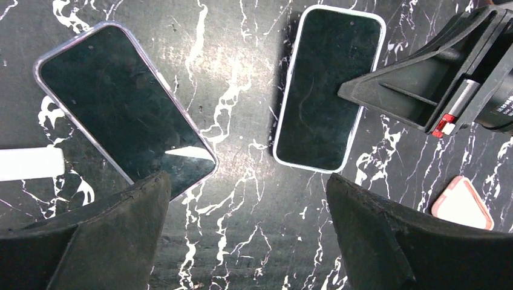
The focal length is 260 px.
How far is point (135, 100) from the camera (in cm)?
21.0
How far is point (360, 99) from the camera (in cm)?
23.9
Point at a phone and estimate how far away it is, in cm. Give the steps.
Location: (100, 78)
Edges: (71, 39), (180, 193)
Span in the image = √((180 - 71)² + (193 - 39)²) = 189 px
Actual span ≈ 14.7 cm
Distance from the camera = focal length · actual span / span in the image = 260 · 14.7 / 189 = 20.2 cm
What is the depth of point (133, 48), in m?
0.200
